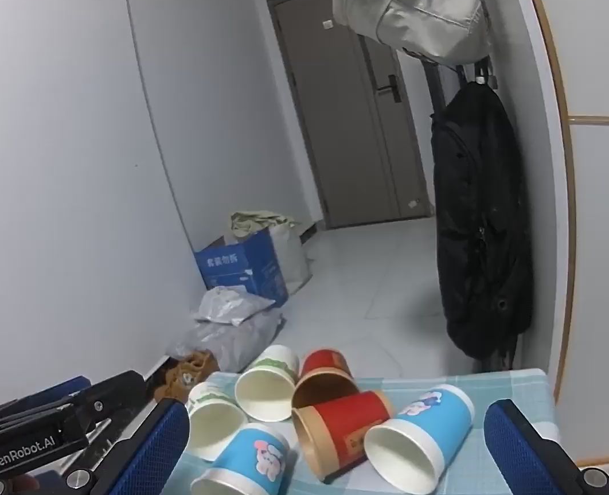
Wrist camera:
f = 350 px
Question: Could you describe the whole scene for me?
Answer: Several paper cups in red, blue, and white with green lie tipped over on a checked cloth in the foreground, with dark gripper parts at the edges. Behind them is a pale-floored hallway with a blue box and plastic bags by the left wall. A closed door is at the far end, and bags hang on the right.

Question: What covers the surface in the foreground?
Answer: A light blue checked cloth

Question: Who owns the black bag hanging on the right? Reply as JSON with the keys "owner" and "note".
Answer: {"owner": null, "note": "The photo doesn't show who owns the bag, so I can't tell."}

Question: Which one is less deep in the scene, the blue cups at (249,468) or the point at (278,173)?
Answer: blue cups at (249,468)

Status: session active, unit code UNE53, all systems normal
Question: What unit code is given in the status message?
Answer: UNE53

